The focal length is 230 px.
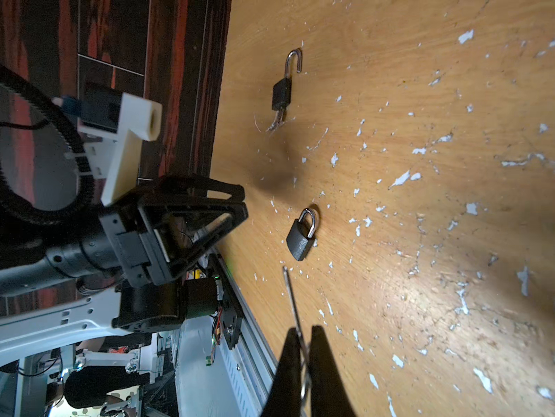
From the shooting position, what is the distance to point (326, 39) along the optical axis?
23.2cm

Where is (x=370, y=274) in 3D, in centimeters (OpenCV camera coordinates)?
(7.2, 4.7, 17.2)

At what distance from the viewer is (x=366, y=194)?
0.582 feet

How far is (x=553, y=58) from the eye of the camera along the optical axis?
0.089 meters

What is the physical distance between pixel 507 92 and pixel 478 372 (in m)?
0.134

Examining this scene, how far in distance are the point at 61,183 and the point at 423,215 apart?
0.715 meters

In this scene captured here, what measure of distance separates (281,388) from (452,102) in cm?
15.8

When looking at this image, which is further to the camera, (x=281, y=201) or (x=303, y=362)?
(x=281, y=201)

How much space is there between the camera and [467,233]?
11.6 centimetres

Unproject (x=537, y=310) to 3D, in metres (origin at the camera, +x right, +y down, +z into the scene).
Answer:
(0.116, 0.042, 0.090)

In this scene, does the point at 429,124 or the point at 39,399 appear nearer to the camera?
the point at 429,124

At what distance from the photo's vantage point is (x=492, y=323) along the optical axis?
0.342 ft

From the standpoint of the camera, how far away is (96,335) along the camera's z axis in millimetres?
365

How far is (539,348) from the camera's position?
3.53 inches

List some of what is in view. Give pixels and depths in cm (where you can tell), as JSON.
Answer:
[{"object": "key", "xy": [290, 292]}, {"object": "ribbed black cable", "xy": [36, 214]}, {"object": "white bracket", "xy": [126, 144], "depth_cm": 20.1}]

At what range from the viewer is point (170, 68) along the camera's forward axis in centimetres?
59.4

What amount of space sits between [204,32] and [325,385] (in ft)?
2.386

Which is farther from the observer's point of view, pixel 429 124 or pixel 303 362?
pixel 429 124
